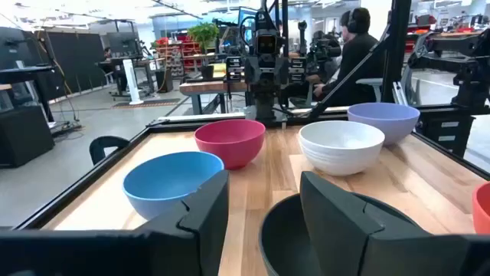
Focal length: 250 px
To bring the white bowl at pixel x=332, y=149 to the blue bowl at pixel x=171, y=175, is the motion to the right or to the left in the image?
1: left 2: right
=> 1
which way vertically in the image should the gripper go to move toward the black round bowl at pixel x=286, y=248, down or up?
1: down 2: up
=> 1
How does the blue bowl at pixel x=171, y=175 compare with the black round bowl at pixel x=286, y=248 in distance from the camera? Select farther or closer.
1: farther 2: closer
=> 1
